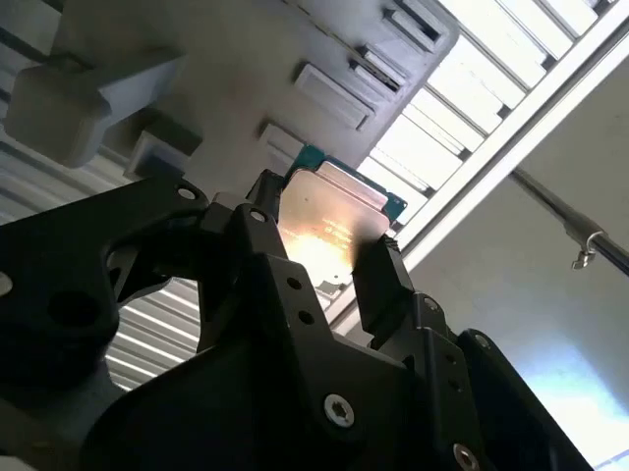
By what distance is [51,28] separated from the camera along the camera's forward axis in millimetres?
253

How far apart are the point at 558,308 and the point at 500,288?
0.275 metres

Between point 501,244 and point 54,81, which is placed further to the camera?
point 501,244

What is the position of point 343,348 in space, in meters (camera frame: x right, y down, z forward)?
(0.006, 0.025, 0.084)

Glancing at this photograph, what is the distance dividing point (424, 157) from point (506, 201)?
111.5 cm

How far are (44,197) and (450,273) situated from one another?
1.339 m

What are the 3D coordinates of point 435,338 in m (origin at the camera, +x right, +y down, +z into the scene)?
(0.030, 0.025, 0.095)

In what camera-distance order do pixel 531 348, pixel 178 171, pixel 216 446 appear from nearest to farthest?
1. pixel 216 446
2. pixel 178 171
3. pixel 531 348

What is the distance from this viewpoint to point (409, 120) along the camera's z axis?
288 millimetres

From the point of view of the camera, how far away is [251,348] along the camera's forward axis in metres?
0.078

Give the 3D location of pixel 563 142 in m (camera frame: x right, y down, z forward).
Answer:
(0.755, -0.278, 1.163)

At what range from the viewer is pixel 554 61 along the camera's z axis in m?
0.268

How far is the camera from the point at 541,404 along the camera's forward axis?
95mm

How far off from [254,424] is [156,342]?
383mm

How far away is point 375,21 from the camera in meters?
0.247

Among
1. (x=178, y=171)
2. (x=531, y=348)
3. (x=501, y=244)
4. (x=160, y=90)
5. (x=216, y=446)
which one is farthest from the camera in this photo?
(x=531, y=348)

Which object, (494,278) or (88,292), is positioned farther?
(494,278)

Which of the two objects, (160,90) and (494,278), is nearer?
(160,90)

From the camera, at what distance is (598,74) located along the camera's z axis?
26.9 cm

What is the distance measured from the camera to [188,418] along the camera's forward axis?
5.9cm

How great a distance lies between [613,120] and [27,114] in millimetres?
1423

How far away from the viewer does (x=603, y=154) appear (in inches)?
46.56

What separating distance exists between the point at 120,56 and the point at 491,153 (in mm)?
277
